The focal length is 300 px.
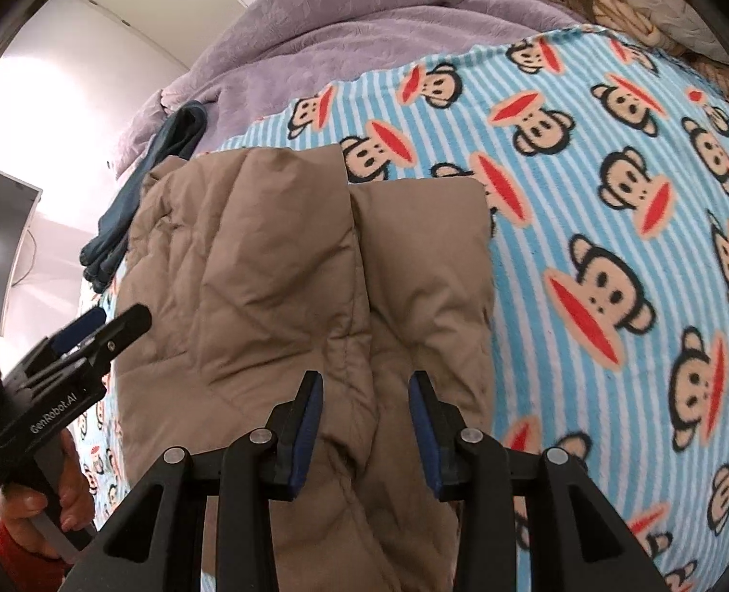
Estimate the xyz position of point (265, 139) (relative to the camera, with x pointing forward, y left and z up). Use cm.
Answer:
(33.1, 12.8, 20.4)

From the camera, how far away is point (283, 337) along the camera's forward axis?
132 millimetres

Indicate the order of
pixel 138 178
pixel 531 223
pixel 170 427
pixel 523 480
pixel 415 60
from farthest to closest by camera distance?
pixel 138 178 → pixel 415 60 → pixel 531 223 → pixel 170 427 → pixel 523 480

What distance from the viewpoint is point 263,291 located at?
0.410 ft

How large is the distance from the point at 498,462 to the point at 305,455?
5.4 centimetres

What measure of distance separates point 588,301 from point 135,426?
0.284 m

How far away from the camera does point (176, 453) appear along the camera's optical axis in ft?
0.207

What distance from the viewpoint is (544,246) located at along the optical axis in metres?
0.170

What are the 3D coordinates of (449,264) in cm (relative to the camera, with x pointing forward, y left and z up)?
(12.1, -3.6, 1.4)

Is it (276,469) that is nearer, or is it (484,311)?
(276,469)

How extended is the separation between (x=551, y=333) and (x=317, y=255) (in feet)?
0.470

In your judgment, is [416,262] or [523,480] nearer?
[523,480]

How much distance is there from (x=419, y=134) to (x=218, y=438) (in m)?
0.271

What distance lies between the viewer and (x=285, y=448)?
72mm

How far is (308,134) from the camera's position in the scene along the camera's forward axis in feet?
0.966

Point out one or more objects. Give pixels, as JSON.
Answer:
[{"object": "monitor", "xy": [6, 237]}]

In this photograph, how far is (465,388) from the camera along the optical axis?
108 millimetres

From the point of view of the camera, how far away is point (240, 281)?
12.2 cm
